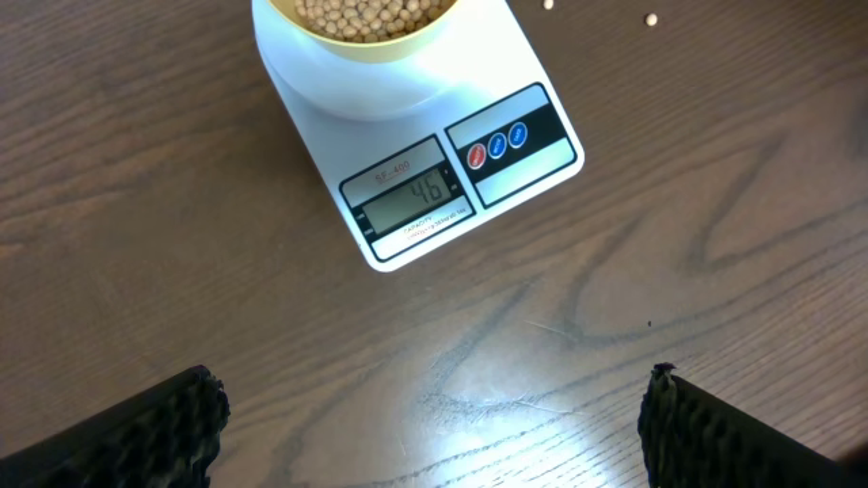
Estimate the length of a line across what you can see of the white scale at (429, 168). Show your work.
Physical size: about 15.0 cm
Edges: (305, 144), (522, 33)
Size in the image = sqrt((522 - 305)^2 + (144 - 33)^2) = 244 px
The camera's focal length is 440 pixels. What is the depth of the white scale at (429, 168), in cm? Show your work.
Distance = focal length * physical size / size in the image = 440 * 15.0 / 244 = 27.0 cm
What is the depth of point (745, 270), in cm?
28.6
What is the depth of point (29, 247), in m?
0.284
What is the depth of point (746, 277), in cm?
28.6
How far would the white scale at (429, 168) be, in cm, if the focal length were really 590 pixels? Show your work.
Distance = focal length * physical size / size in the image = 590 * 15.0 / 244 = 36.3 cm
